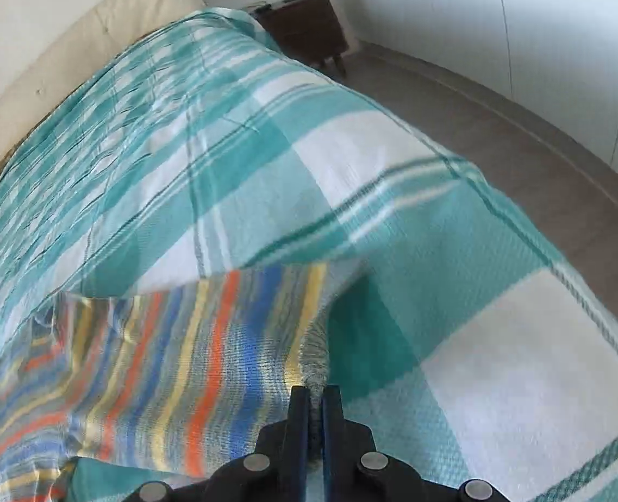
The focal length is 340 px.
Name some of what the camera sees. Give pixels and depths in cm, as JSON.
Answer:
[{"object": "dark nightstand", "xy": [309, 29], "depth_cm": 125.5}]

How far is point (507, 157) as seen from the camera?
2.630 ft

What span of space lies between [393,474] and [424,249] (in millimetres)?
114

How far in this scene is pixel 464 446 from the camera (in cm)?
9.9

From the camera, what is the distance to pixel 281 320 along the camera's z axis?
6.46 inches

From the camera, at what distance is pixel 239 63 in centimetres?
55.9

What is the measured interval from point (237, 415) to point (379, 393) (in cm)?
6.9

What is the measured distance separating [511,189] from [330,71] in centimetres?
110.4

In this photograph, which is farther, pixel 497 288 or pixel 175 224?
pixel 175 224

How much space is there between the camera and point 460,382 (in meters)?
0.12

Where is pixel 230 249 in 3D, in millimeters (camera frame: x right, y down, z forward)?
(-51, -2, 215)

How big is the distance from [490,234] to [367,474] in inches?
4.97

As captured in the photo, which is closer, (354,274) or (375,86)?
(354,274)

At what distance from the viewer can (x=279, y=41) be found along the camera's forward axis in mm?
1248

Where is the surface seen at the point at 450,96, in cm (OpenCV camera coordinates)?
(50.2, -58.2, 105.3)

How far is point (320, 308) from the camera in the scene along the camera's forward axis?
15.7 centimetres

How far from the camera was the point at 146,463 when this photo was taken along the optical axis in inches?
5.96

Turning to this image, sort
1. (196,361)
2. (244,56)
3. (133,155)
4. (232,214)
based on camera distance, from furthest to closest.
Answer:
(244,56), (133,155), (232,214), (196,361)
